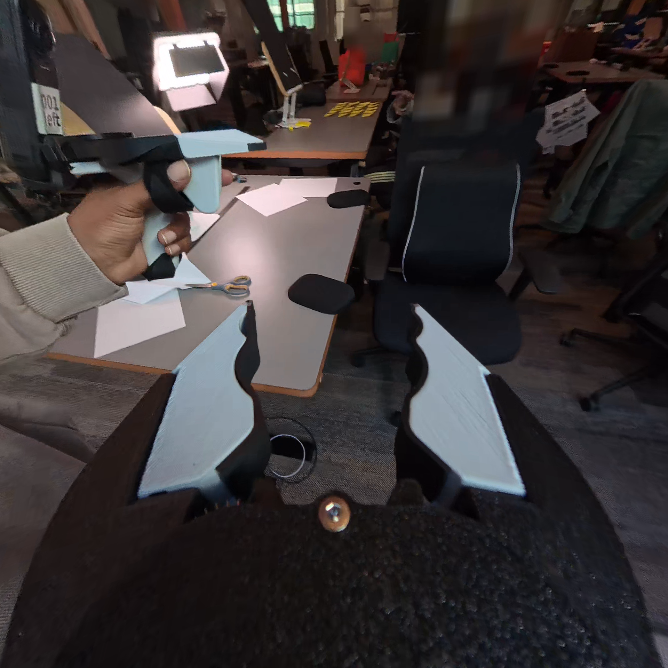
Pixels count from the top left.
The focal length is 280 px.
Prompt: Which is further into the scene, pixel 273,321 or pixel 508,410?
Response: Pixel 273,321, I'd say.

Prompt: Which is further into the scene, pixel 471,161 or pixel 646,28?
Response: Pixel 646,28, I'd say.

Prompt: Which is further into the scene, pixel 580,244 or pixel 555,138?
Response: Pixel 555,138, I'd say.

